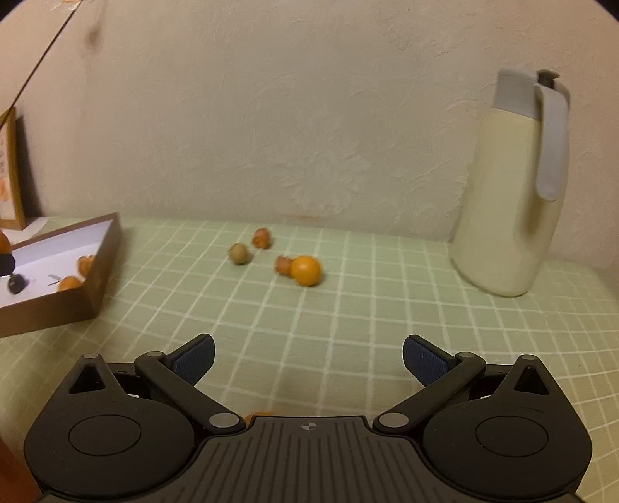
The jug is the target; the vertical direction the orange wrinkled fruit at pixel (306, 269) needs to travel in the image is up.
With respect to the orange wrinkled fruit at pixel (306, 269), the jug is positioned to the right in the frame.
